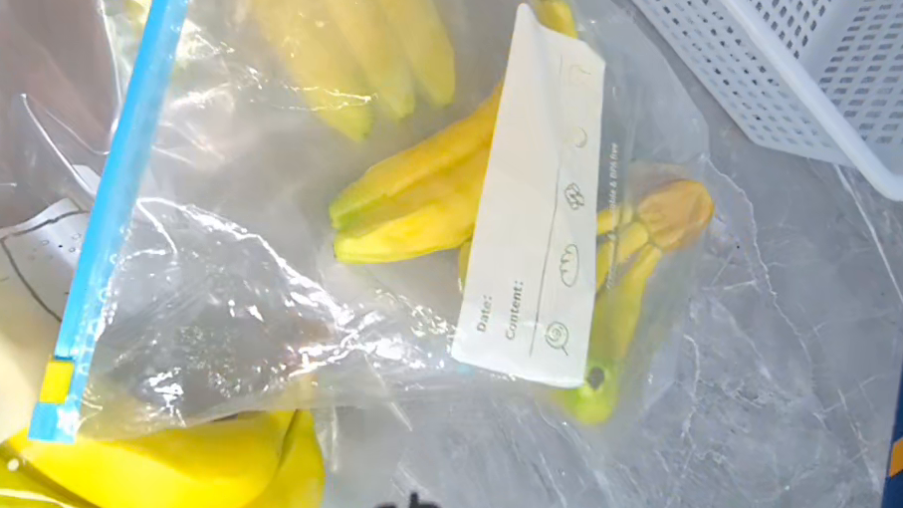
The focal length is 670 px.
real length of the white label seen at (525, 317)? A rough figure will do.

About 5 in, I think.

